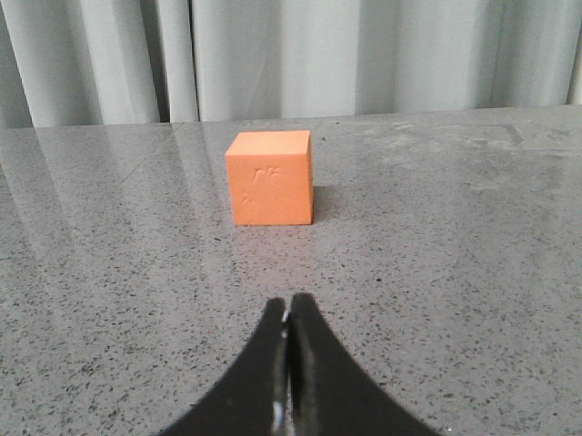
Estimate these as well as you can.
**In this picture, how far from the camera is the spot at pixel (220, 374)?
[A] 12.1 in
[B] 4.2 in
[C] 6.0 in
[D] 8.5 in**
[D] 8.5 in

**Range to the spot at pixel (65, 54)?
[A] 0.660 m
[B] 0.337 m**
[A] 0.660 m

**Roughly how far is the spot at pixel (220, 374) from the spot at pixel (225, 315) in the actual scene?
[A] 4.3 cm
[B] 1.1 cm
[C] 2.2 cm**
[A] 4.3 cm

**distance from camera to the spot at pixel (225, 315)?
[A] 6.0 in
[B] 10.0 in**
[B] 10.0 in

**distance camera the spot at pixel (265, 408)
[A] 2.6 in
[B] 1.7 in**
[A] 2.6 in

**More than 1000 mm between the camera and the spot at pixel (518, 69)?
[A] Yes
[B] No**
[B] No

